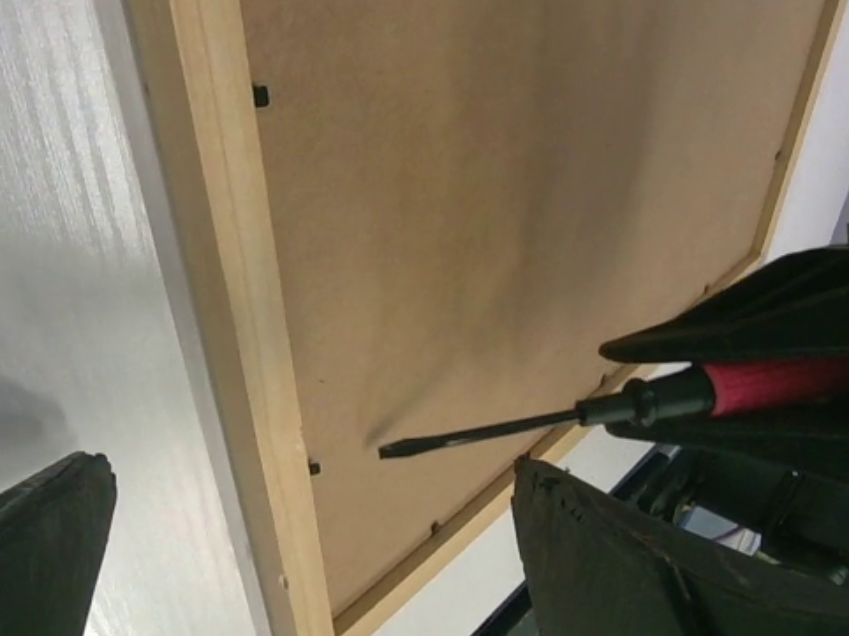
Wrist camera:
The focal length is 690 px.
Question: Straight-line distance, gripper fingertips to the screwdriver @ (717, 390)?
A: 14.4 centimetres
B: 2.8 centimetres
C: 8.4 centimetres
D: 4.9 centimetres
Answer: A

